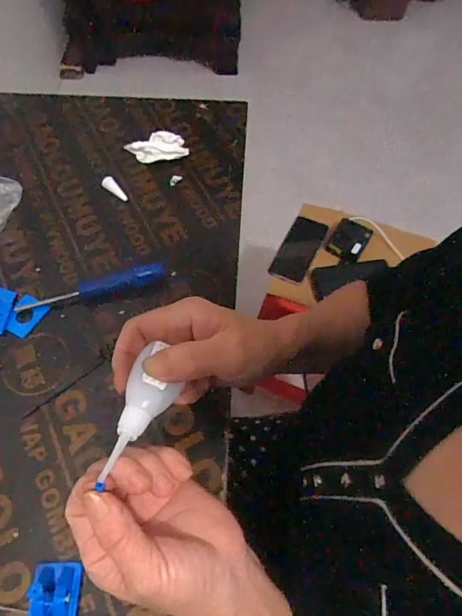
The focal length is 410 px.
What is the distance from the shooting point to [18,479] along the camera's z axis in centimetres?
34.7

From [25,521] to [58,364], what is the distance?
13.7 cm

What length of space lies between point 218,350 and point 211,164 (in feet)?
1.071

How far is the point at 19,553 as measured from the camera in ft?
1.047

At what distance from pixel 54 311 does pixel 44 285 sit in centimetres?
3.6

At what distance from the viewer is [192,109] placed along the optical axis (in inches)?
22.64

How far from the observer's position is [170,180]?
509mm

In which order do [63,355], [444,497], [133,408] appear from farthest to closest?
[63,355], [133,408], [444,497]

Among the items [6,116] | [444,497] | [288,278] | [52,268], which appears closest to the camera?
[444,497]

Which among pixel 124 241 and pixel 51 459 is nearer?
pixel 51 459

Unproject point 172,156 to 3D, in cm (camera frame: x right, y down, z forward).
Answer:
(-7.2, -18.7, 51.7)

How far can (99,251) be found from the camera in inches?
18.16

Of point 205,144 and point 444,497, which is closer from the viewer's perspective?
point 444,497

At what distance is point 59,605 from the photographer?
29.7 cm

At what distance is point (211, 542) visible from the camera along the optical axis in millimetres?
259

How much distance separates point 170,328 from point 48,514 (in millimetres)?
196

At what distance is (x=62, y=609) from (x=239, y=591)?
0.465ft

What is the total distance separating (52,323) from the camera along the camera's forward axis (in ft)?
1.374

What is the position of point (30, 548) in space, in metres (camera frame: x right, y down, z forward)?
(-0.158, 0.190, 0.320)

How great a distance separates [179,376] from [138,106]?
0.463 meters

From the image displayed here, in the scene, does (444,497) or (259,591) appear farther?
(259,591)

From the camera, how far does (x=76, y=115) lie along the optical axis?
563 millimetres

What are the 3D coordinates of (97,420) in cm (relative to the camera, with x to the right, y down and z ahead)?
(-12.2, 10.2, 37.2)
